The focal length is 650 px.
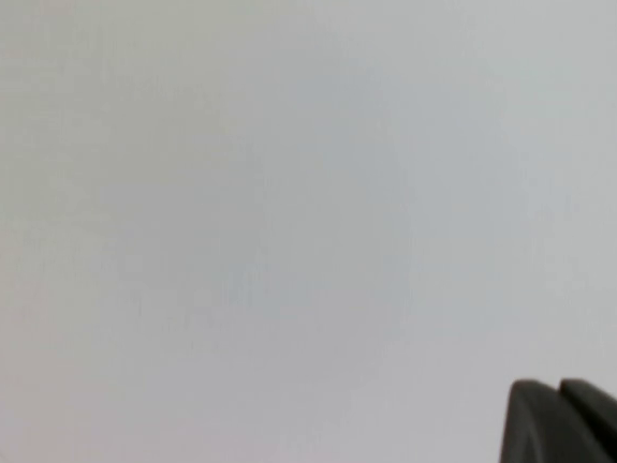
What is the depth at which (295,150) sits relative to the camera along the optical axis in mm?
497

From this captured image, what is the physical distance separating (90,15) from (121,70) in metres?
0.04

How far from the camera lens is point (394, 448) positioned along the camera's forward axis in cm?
53.2

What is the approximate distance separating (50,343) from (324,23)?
1.066 feet

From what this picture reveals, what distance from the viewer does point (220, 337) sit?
20.52 inches

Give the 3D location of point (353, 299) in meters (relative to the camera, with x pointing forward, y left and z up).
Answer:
(0.516, -0.036, -0.054)

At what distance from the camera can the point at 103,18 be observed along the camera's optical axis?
47.6cm

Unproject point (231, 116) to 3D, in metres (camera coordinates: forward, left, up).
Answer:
(0.491, 0.058, 0.087)

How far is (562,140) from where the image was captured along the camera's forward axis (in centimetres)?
50.2

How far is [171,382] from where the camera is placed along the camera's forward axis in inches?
20.54

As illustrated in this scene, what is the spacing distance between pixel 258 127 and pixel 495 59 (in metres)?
0.18

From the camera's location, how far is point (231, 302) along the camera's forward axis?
1.689 feet

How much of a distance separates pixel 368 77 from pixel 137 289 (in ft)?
0.80

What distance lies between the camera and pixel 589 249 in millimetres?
515

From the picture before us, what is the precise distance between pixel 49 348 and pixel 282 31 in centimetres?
30.5

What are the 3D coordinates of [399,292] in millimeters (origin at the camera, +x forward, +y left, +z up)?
(516, -72, -48)

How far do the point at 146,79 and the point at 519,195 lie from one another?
29.5cm

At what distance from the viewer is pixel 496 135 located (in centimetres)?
49.9
